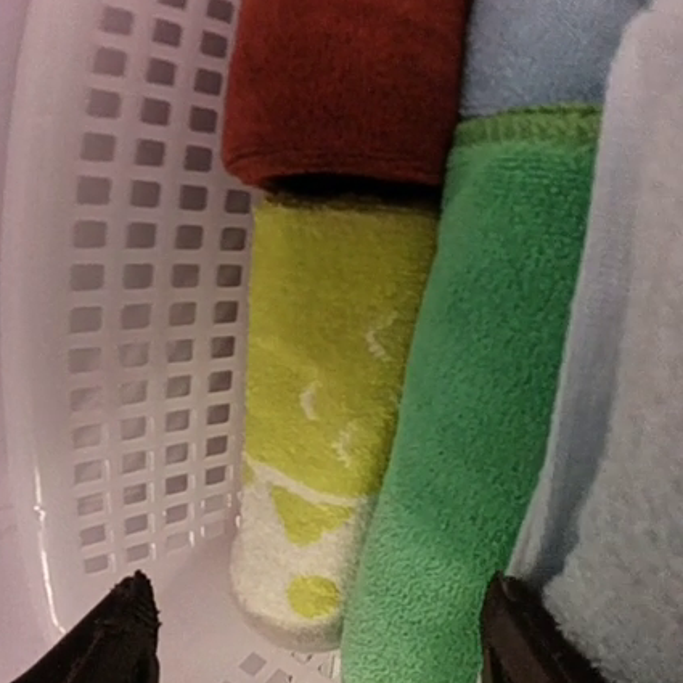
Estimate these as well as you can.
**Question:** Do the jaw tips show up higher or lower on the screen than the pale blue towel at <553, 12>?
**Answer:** In the photo, the jaw tips appear lower than the pale blue towel at <553, 12>.

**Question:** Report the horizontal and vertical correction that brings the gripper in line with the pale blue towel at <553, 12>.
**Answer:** Needs 4.5 centimeters to the right and 10.5 centimeters up to point at the pale blue towel at <553, 12>.

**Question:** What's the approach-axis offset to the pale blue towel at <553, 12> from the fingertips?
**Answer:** 4.4 centimeters along the approach axis.

